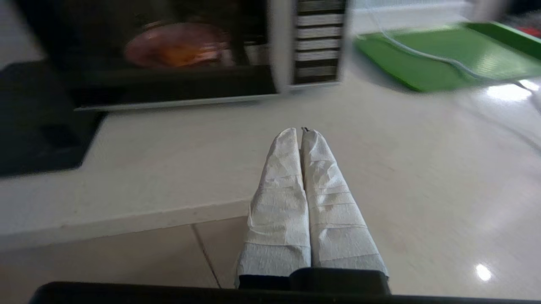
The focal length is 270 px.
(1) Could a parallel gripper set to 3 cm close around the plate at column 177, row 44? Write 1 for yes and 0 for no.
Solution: 0
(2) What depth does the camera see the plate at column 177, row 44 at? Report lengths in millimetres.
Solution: 422 mm
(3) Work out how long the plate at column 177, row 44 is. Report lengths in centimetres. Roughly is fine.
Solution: 16 cm
